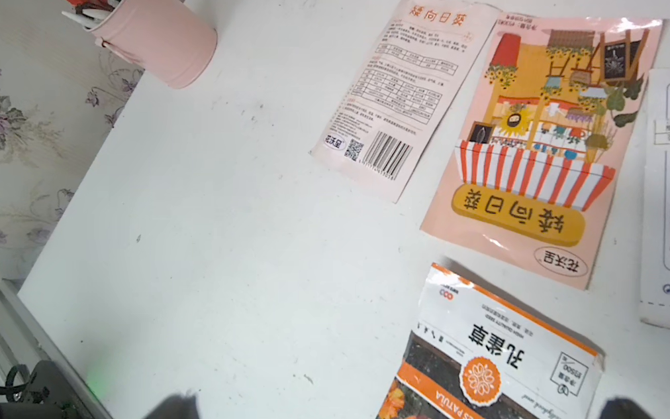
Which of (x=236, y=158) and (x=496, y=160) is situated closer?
(x=496, y=160)

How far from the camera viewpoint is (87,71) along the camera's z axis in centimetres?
69.0

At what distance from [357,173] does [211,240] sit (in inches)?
6.61

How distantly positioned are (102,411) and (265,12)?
1.401 feet

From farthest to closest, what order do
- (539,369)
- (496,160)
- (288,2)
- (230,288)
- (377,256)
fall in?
(288,2), (230,288), (377,256), (496,160), (539,369)

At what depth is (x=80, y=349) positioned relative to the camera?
0.513 meters

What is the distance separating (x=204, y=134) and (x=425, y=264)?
0.324 meters

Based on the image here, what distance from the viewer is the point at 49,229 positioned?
708 millimetres

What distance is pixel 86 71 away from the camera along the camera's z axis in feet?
2.257

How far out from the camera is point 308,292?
361mm

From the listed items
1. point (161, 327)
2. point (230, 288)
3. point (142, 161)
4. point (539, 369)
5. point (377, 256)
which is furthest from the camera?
point (142, 161)

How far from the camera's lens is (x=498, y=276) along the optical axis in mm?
274

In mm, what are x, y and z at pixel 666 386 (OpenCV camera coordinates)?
(163, 81, 209)

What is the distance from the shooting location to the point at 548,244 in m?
0.262

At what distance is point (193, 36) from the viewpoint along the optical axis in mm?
559

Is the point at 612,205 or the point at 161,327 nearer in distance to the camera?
the point at 612,205

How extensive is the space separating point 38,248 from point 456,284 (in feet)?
2.142

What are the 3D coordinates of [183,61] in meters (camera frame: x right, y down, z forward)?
(-0.184, -0.171, 0.562)

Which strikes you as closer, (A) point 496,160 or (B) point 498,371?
(B) point 498,371

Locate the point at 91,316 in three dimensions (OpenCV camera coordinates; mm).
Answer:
(-256, 103, 523)

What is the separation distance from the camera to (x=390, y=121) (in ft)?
1.206

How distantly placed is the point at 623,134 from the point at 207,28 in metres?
0.501

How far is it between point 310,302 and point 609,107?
0.249m
